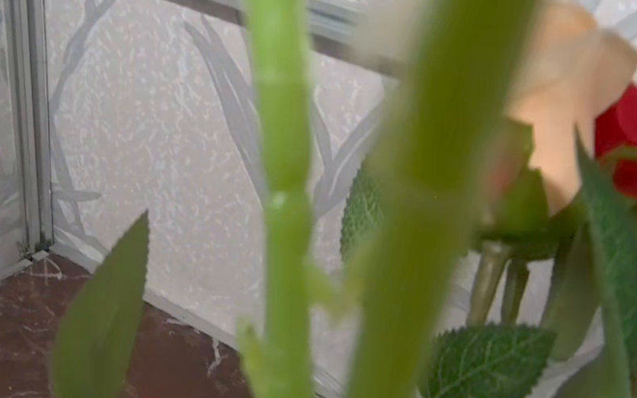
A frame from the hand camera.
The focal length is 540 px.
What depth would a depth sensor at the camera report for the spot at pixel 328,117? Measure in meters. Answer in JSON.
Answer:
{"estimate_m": 0.571}
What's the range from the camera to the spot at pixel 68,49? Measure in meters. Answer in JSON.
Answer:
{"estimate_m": 0.686}
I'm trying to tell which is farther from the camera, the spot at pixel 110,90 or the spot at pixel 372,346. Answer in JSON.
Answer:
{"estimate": "spot at pixel 110,90"}
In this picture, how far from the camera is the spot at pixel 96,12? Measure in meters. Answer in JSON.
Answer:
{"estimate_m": 0.652}
